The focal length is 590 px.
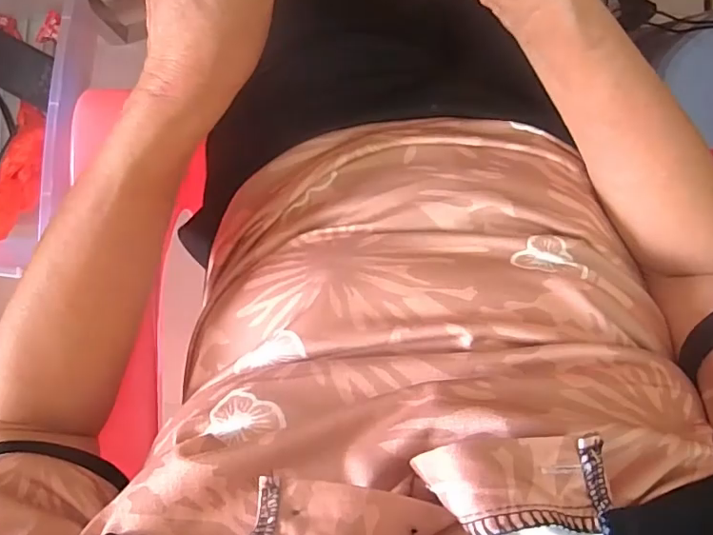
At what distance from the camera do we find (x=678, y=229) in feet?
0.899

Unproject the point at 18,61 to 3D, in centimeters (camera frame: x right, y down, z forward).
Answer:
(-35.8, -21.6, 52.6)

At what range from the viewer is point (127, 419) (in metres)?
0.335

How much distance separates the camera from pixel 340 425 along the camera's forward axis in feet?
0.703

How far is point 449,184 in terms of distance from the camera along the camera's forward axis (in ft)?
0.969

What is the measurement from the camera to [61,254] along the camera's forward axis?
0.870 feet

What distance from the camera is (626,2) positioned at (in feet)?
2.740

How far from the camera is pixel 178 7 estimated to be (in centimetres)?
23.4

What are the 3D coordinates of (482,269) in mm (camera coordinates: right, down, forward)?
(58, 1, 269)

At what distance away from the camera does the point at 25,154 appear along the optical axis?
519 mm

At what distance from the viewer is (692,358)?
0.817 feet
